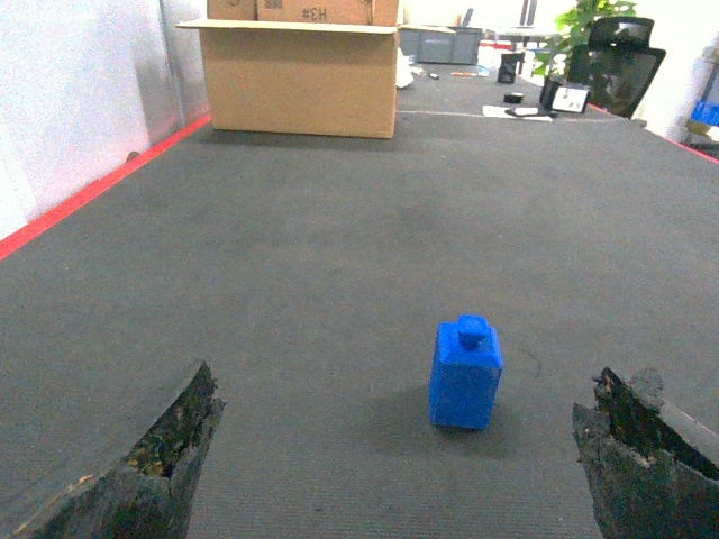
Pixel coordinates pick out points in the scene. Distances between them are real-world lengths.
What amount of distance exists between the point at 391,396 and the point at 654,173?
0.91 m

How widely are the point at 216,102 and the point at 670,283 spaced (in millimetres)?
1036

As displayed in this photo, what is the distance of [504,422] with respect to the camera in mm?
371

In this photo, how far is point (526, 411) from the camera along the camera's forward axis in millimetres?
381

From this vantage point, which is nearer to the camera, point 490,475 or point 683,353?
point 490,475

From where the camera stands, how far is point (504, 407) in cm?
38.5

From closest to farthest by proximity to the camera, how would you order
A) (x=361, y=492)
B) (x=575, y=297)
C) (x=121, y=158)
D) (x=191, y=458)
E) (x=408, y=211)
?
(x=191, y=458) < (x=361, y=492) < (x=575, y=297) < (x=408, y=211) < (x=121, y=158)

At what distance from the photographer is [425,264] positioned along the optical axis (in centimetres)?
59.4

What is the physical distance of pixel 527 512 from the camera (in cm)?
30.8

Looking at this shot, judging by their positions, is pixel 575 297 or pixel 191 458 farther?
pixel 575 297

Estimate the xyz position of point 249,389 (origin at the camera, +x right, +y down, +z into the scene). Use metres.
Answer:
(-0.105, 0.095, 0.395)

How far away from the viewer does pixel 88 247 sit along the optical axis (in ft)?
2.00

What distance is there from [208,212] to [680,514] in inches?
28.72

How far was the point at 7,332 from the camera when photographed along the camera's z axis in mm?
450

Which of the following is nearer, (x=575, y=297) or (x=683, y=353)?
(x=683, y=353)

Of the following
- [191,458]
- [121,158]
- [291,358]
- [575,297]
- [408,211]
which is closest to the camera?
[191,458]

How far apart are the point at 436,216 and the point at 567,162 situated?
48.9 centimetres

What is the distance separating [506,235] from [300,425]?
0.45 m

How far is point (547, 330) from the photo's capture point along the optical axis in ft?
1.57

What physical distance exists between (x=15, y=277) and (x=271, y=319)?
328mm

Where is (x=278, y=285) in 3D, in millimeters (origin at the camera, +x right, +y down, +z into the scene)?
(-110, 6, 538)

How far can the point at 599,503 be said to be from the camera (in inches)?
3.62

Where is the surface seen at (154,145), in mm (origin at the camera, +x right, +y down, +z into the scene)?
(-507, -318, 1059)
